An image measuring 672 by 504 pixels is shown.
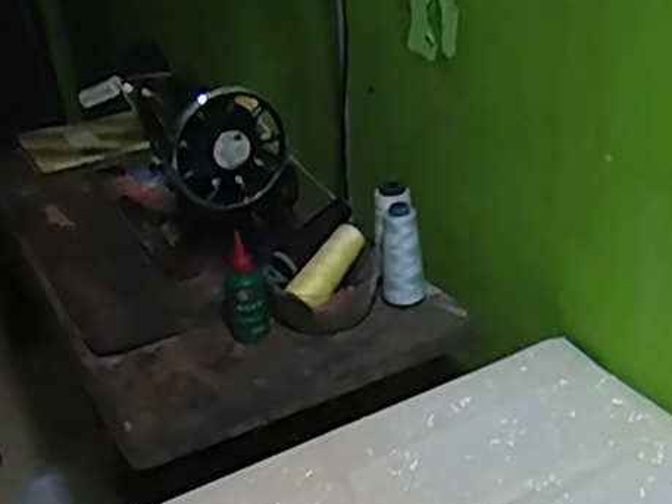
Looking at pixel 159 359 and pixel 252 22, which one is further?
pixel 252 22

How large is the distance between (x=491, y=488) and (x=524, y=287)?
26.2 centimetres

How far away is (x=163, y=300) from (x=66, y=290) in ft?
0.408

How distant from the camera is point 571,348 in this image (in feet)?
2.866

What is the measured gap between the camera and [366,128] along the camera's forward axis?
43.40 inches

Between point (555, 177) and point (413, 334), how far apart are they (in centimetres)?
21.2

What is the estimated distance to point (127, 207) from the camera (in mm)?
1157

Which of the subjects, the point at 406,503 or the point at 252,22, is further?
the point at 252,22

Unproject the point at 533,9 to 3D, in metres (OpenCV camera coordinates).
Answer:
(0.176, -0.217, 0.819)

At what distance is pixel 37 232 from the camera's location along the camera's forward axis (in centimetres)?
117.0

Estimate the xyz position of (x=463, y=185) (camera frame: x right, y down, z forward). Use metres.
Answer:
(0.139, -0.072, 0.996)

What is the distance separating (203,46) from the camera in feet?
3.979

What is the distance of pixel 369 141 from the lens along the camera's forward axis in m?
1.103

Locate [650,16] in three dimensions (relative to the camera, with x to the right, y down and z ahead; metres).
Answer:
(0.233, -0.174, 0.681)

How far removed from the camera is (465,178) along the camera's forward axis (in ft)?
3.250

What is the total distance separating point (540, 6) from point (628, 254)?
23.2cm

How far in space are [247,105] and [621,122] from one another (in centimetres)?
38.5

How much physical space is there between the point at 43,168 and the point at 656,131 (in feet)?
3.034

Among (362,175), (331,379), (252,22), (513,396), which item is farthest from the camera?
(252,22)

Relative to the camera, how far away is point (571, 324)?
880 mm

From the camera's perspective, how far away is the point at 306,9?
3.913ft

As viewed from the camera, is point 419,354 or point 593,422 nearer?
point 593,422

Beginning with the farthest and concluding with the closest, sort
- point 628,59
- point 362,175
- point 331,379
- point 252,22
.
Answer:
point 252,22 → point 362,175 → point 331,379 → point 628,59
